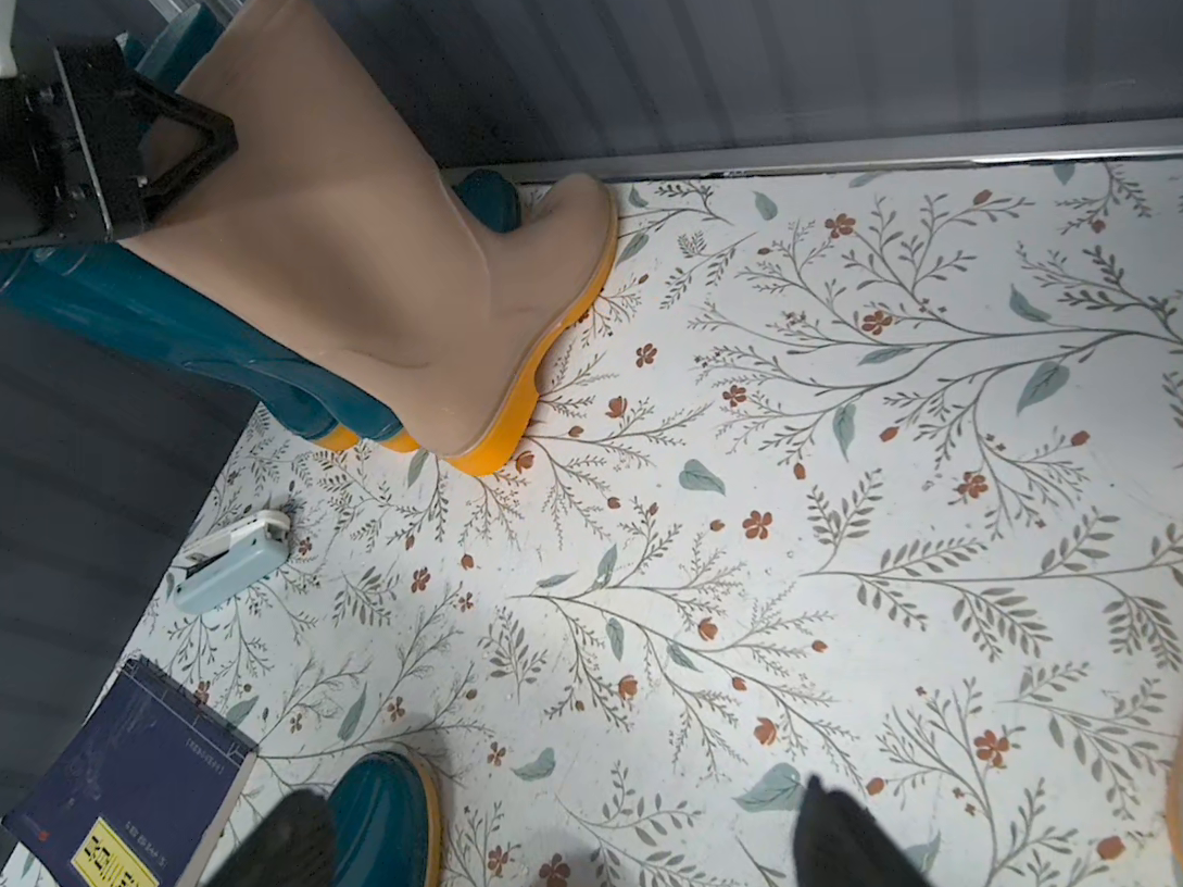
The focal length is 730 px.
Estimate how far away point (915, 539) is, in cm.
36.4
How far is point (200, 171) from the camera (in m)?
0.32
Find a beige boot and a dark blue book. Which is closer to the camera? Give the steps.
Beige boot: pixel (327, 239), depth ≈ 37.8 cm
Dark blue book: pixel (124, 814), depth ≈ 52.1 cm
Depths: 37.8 < 52.1
Closer to the camera: beige boot
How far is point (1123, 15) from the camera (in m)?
0.38
